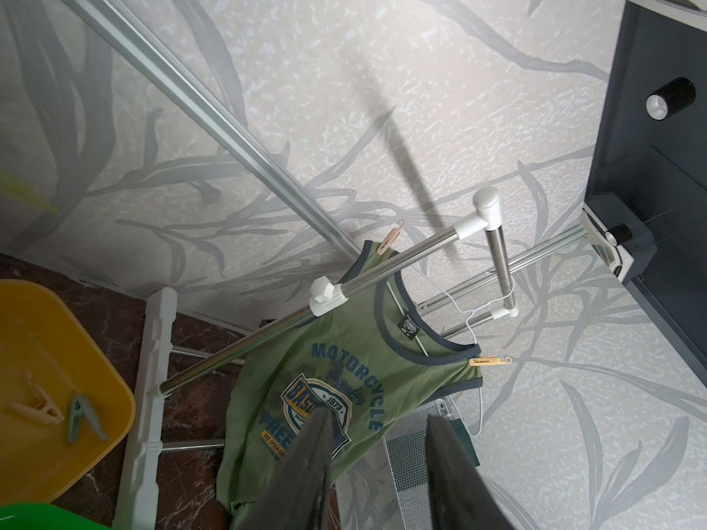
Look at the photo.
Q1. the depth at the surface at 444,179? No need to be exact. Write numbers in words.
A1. Fifty-nine centimetres

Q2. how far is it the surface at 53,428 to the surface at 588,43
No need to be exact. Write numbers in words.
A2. Ninety-three centimetres

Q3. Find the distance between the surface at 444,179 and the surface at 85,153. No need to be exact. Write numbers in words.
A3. Fifty-six centimetres

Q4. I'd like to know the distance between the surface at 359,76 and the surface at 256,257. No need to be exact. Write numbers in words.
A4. Forty centimetres

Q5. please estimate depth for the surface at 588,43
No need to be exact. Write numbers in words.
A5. Forty-three centimetres

